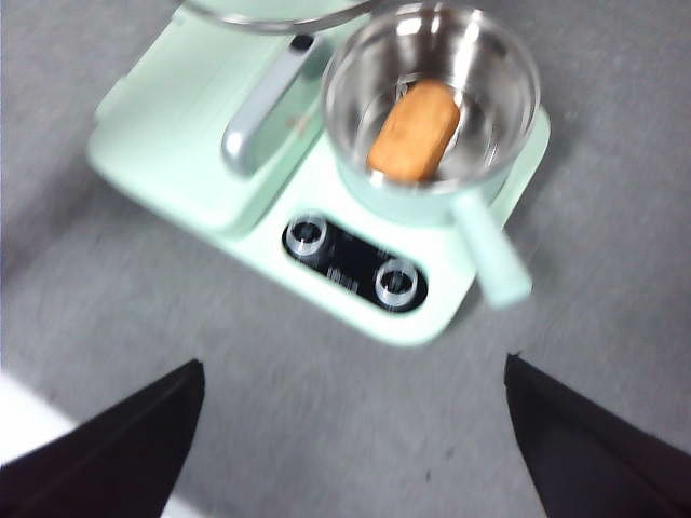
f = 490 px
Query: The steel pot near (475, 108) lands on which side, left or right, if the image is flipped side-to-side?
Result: Left
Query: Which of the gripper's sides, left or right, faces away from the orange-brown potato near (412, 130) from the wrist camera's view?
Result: Left
